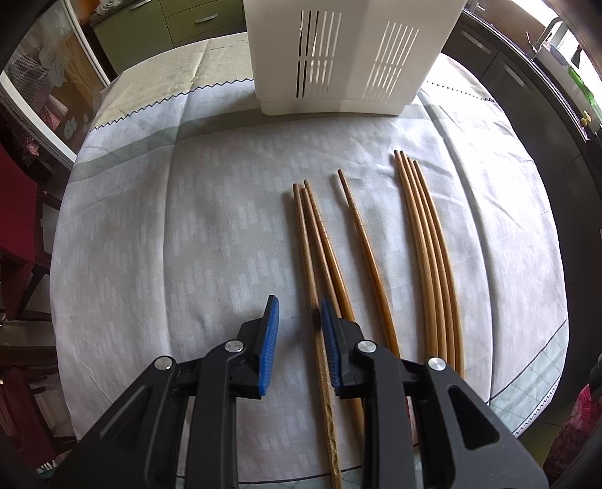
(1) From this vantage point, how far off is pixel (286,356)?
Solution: 126 mm
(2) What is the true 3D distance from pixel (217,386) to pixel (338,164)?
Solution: 153 mm
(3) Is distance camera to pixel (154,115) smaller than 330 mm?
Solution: yes
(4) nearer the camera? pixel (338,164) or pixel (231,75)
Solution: pixel (338,164)
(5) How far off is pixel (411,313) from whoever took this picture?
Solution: 135 mm
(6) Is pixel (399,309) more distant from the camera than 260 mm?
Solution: no
